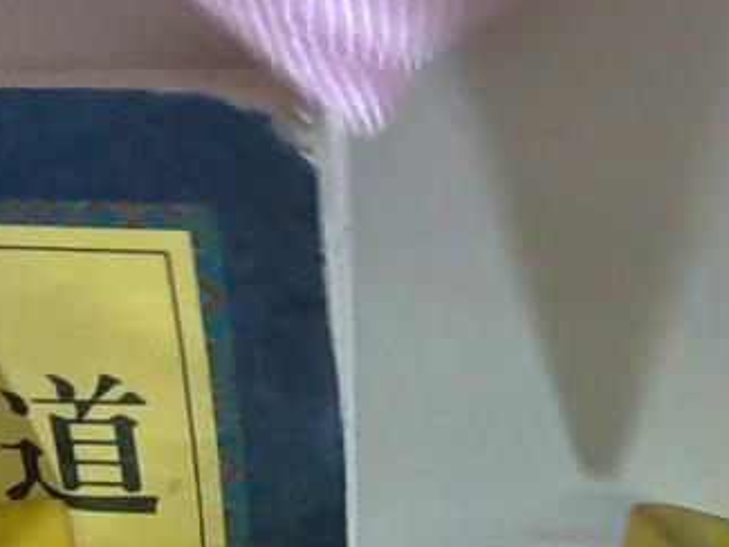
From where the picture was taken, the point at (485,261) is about 91 millimetres away.
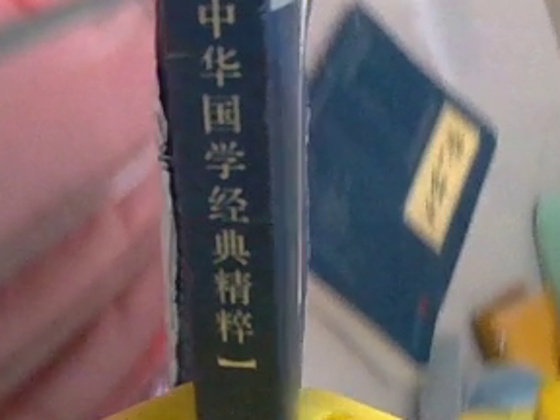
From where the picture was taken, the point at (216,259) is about 62 millimetres away.
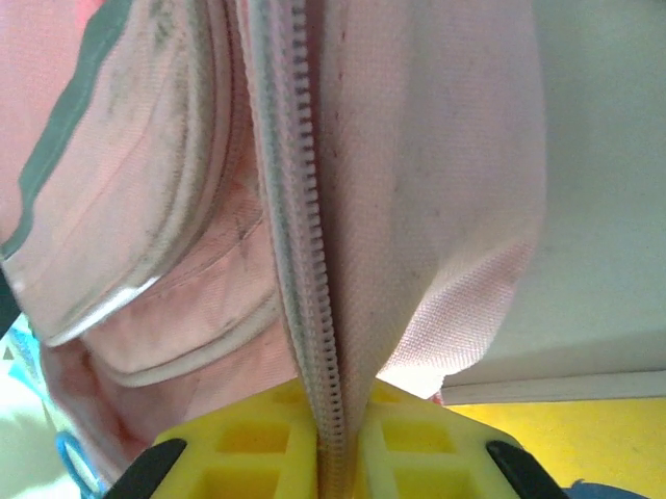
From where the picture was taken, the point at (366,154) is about 66 millimetres away.
